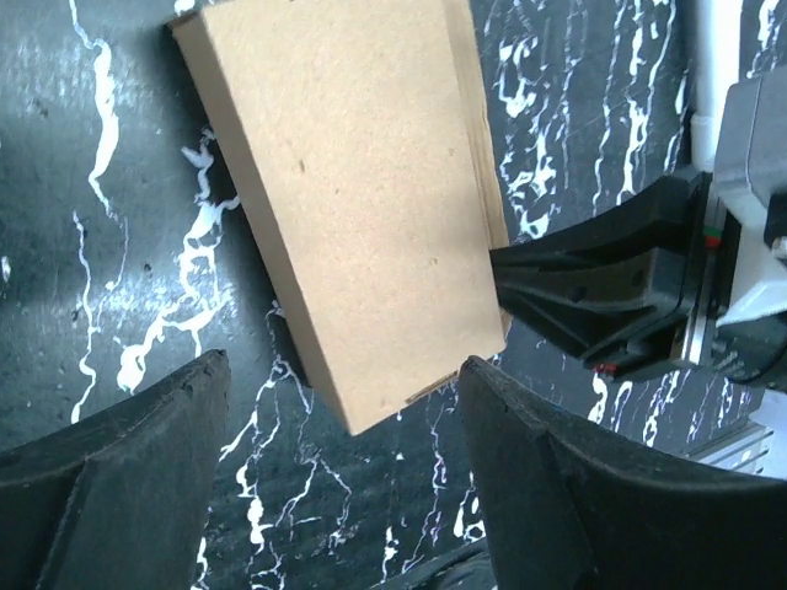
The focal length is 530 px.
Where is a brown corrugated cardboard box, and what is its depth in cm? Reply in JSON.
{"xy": [340, 85], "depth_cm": 18.8}
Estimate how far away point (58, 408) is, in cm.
22.0
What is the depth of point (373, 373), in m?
0.235
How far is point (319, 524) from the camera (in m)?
0.316
